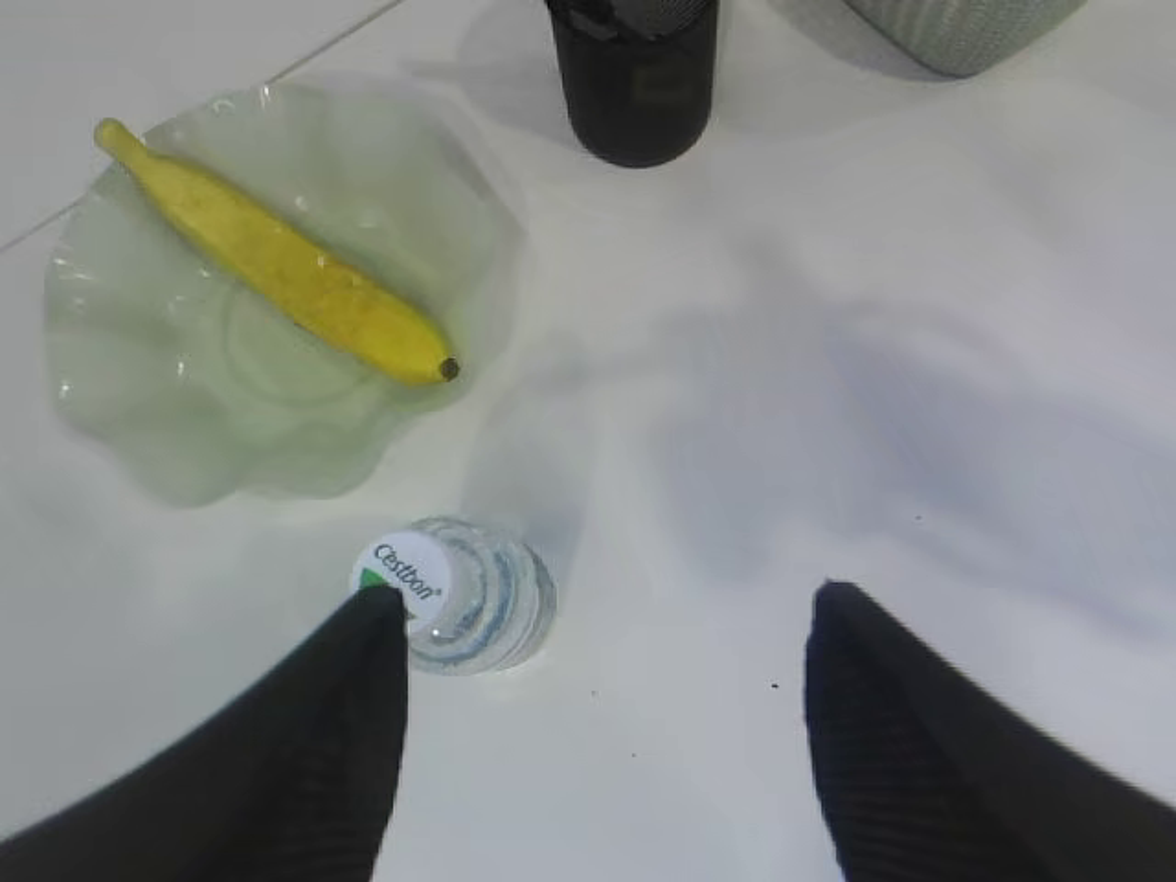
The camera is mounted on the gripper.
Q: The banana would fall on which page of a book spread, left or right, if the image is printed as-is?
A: Left.
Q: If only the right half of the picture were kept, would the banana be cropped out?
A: Yes.
